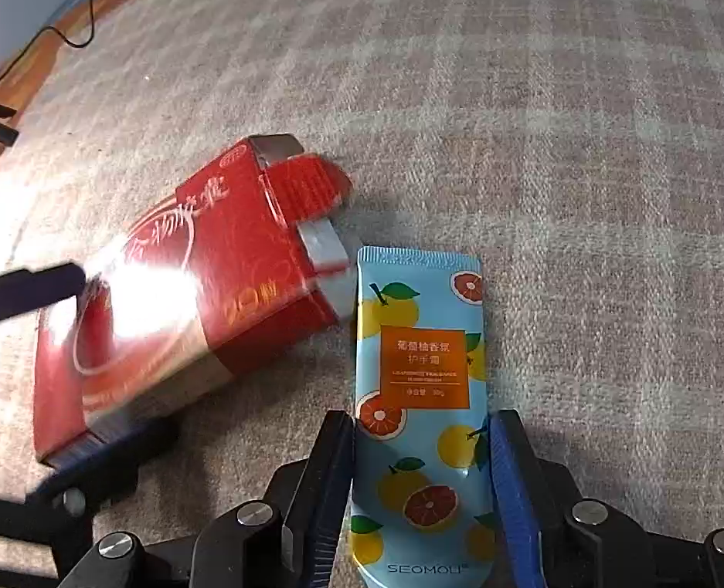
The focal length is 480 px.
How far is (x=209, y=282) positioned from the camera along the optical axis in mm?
147

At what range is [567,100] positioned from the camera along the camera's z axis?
0.157 m

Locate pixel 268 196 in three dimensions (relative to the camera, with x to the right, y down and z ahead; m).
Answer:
(-0.031, -0.032, 0.154)

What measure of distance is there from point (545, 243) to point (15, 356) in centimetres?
26.9

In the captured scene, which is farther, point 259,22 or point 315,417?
point 259,22

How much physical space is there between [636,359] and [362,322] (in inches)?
3.07

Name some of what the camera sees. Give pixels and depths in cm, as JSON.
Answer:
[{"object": "light-blue hand cream tube", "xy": [417, 376], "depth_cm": 12.3}, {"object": "blanket", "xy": [664, 137], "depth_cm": 13.8}]

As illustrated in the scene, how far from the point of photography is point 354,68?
19.9 centimetres

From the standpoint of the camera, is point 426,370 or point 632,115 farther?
point 632,115

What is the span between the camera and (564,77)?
0.162 metres

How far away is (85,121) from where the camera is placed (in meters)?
0.282

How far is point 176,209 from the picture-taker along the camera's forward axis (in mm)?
167

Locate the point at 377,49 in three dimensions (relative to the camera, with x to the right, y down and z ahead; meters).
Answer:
(0.004, -0.114, 0.200)

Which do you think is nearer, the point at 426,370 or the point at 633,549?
the point at 633,549

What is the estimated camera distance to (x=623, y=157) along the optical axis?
14.1cm

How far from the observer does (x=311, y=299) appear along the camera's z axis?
0.138 meters

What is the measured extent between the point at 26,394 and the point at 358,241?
19.1 cm

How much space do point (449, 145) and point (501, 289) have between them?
6.0cm
